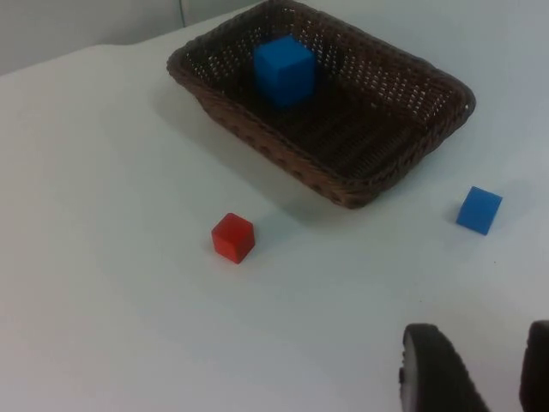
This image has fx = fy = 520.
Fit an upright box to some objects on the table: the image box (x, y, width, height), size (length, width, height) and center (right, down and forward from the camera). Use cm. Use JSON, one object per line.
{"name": "red cube", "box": [212, 213, 43, 51], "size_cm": [3.1, 3.1, 3.0], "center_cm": [-3.6, 3.3, 47.7]}

